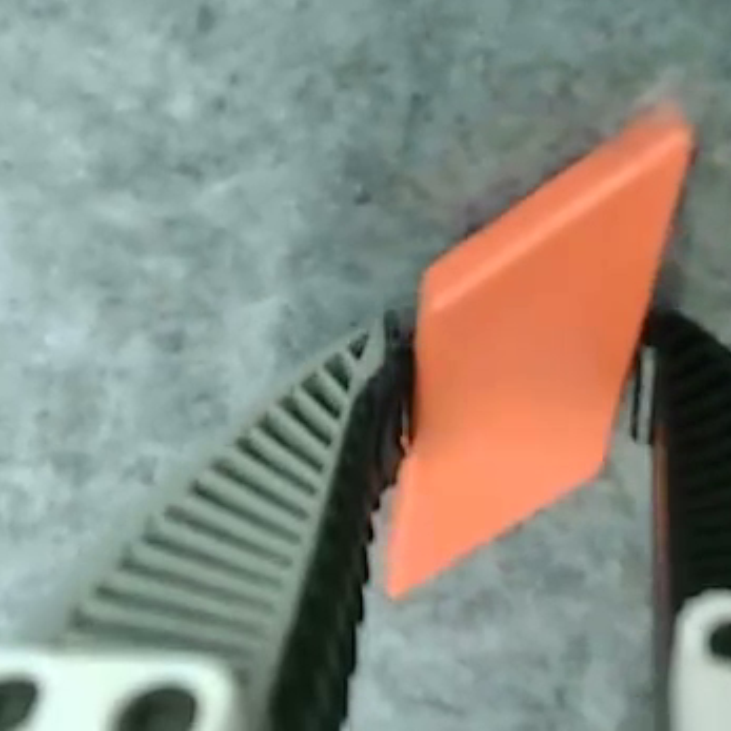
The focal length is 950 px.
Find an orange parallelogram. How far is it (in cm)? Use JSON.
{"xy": [544, 277], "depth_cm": 10.6}
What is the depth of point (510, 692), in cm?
14.5
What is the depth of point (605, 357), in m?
0.113
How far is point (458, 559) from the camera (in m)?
0.132
